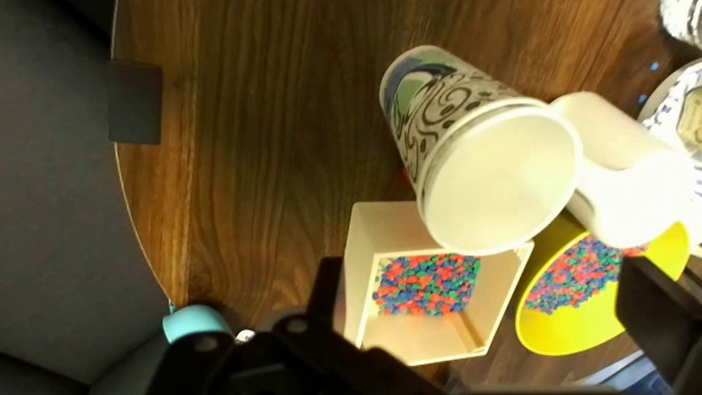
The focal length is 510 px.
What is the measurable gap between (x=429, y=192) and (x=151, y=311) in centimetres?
121.3

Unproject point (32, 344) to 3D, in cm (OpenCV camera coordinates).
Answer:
(-74.3, 34.4, 124.1)

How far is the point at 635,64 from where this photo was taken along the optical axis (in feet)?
1.280

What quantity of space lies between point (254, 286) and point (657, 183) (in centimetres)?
31.0

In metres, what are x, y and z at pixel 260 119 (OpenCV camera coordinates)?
(-0.059, -0.051, 0.340)

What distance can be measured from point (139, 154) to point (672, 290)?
1.002 ft

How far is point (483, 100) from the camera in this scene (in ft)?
0.735

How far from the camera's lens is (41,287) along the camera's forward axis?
3.799 ft

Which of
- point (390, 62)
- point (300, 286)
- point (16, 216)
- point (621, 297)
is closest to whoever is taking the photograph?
point (621, 297)

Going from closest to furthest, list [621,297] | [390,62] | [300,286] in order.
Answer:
[621,297] → [390,62] → [300,286]

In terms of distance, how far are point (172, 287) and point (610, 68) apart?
1.253ft

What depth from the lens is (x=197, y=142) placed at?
33.9 centimetres

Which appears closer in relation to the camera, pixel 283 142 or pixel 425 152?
pixel 425 152

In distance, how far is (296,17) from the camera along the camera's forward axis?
12.09 inches

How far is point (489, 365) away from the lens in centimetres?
59.8

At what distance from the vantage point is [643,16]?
1.200 ft

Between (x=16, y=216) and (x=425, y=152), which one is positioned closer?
(x=425, y=152)

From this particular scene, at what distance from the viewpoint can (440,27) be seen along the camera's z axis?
33.3 cm

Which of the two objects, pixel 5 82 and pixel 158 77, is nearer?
pixel 158 77

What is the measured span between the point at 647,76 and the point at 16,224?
44.39 inches

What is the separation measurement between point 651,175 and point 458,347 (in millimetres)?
227

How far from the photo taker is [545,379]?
2.185 ft

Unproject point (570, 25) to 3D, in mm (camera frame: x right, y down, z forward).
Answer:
(157, -123, 356)
